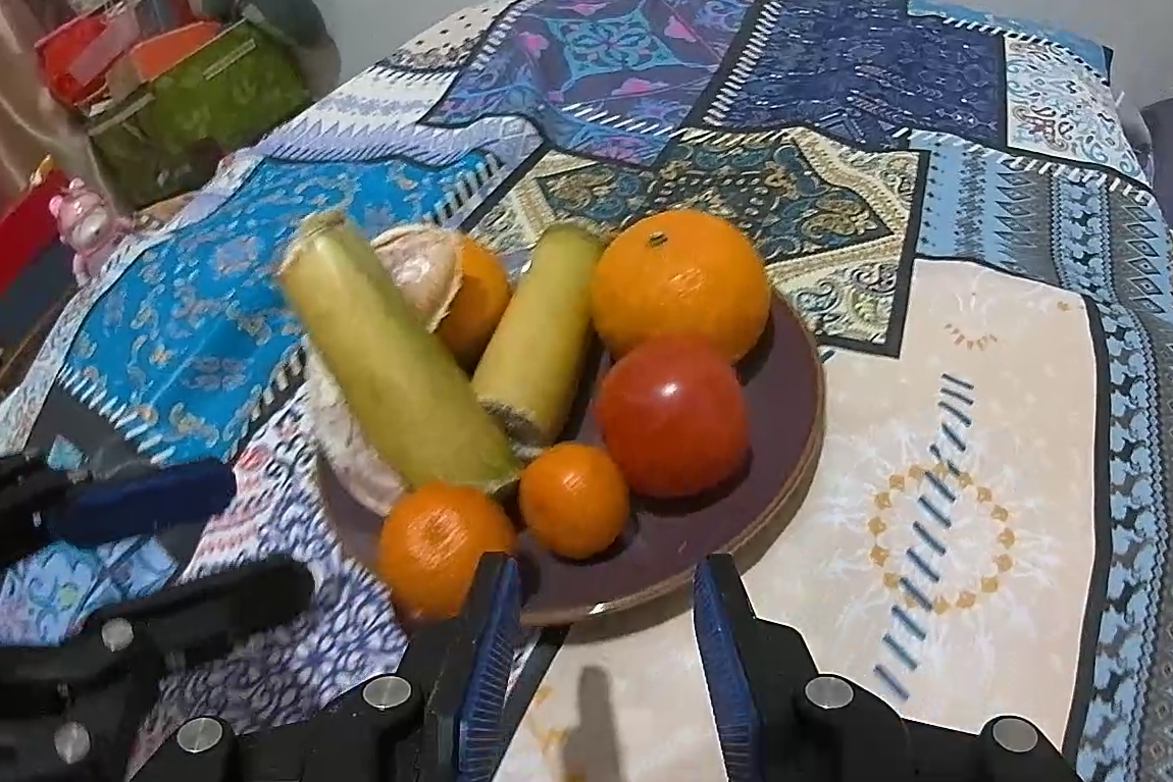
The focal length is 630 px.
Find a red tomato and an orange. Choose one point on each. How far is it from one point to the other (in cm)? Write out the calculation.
Red tomato: pixel (672, 420), depth ~ 18.0 cm
Orange: pixel (683, 272), depth ~ 20.9 cm
Offset across the image ~ 5.1 cm
Depth offset = 20.9 - 18.0 = 2.9 cm
Straight-line distance = sqrt(offset across the image**2 + depth offset**2) = sqrt(5.1**2 + 2.9**2) = 5.9 cm
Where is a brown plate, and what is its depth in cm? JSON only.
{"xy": [667, 539], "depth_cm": 19.0}
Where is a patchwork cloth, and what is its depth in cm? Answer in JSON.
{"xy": [1024, 526], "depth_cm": 17.9}
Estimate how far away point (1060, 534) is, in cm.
17.4
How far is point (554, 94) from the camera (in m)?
0.406
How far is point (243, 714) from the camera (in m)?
0.184
